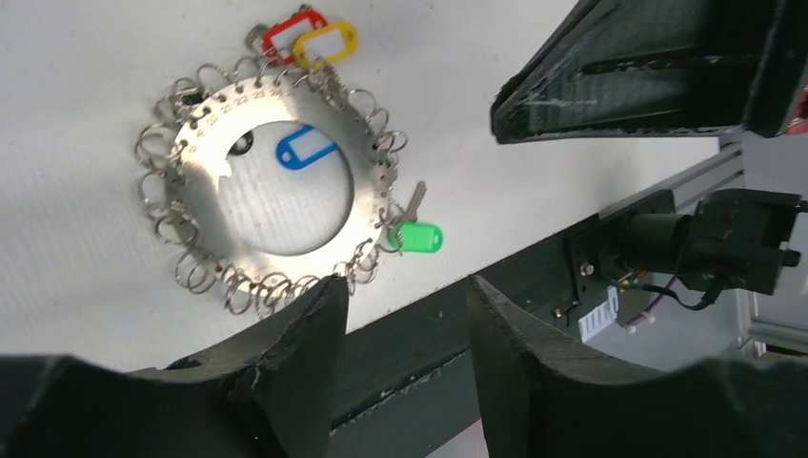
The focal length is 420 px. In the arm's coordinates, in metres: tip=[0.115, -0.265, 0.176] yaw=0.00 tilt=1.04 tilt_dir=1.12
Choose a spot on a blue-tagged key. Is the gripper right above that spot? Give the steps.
Blue-tagged key: at (307, 145)
Where the gripper would land: (271, 259)
Gap right in the image ≈ 0.021 m
Gap up in the image ≈ 0.076 m
Image right, in the arm's axes = (cos(yaw), sin(yaw)) = (cos(0.00), sin(0.00)) = (1.000, 0.000)
Image up, in the arm's axes = (-sin(yaw), cos(yaw)) = (0.000, 1.000)
Move = gap right × image right + gap up × image up = 0.021 × (1.000, 0.000) + 0.076 × (0.000, 1.000) = (0.021, 0.076) m
Target = tip + move = (0.115, -0.265) + (0.021, 0.076) = (0.136, -0.189) m
Distance to move = √(0.021² + 0.076²) = 0.079 m
Lined up (within 0.02 m)? 0.079 ≥ 0.02, so no
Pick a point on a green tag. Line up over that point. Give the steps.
Green tag: at (422, 234)
Where the gripper would land: (271, 259)
Gap right in the image ≈ 0.111 m
Gap up in the image ≈ 0.017 m
Image right, in the arm's axes = (cos(yaw), sin(yaw)) = (cos(0.00), sin(0.00)) = (1.000, 0.000)
Image up, in the arm's axes = (-sin(yaw), cos(yaw)) = (0.000, 1.000)
Move = gap right × image right + gap up × image up = 0.111 × (1.000, 0.000) + 0.017 × (0.000, 1.000) = (0.111, 0.017) m
Target = tip + move = (0.115, -0.265) + (0.111, 0.017) = (0.226, -0.248) m
Distance to move = √(0.111² + 0.017²) = 0.112 m
Lined up already (within 0.02 m)? 0.112 ≥ 0.02, so no
